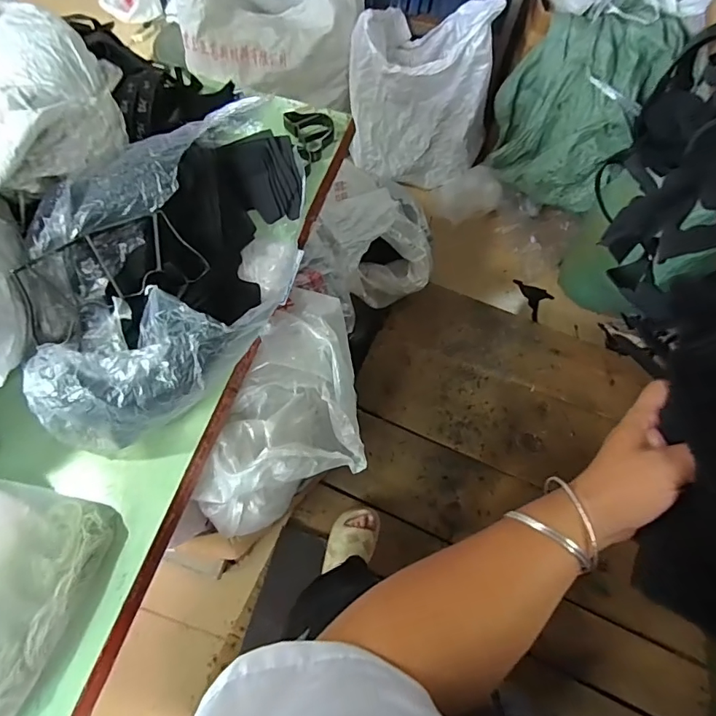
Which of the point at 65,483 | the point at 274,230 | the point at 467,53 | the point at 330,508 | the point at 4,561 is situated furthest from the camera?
the point at 65,483

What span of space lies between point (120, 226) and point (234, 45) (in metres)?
1.13

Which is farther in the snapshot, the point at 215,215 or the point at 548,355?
the point at 548,355

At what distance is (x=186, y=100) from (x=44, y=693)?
3.456 feet

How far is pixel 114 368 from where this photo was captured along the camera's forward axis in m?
0.59

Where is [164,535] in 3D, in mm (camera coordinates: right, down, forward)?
(-282, 258, 681)

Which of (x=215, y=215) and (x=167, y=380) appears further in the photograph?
(x=215, y=215)

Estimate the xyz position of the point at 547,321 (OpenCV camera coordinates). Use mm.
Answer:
(685, -135, 1701)

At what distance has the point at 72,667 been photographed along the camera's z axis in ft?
1.98

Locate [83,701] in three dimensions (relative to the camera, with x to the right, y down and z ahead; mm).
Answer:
(-349, 434, 599)

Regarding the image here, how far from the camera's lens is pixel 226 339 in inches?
24.02

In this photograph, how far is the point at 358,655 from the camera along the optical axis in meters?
0.28

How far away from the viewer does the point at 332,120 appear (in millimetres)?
970

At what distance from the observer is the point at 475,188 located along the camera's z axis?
1.75 m

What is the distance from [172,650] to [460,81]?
73.97 inches

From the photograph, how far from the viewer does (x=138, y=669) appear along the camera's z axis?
1.21 meters

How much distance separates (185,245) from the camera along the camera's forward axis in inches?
28.48

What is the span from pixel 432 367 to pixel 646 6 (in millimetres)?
1134

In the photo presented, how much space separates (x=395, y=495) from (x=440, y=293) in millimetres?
632

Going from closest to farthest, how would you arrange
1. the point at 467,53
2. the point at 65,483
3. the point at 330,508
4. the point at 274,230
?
1. the point at 274,230
2. the point at 330,508
3. the point at 467,53
4. the point at 65,483

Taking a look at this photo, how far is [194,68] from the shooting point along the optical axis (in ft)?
4.98

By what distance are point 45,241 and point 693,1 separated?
161.9 centimetres

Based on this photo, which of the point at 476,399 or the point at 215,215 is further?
the point at 476,399
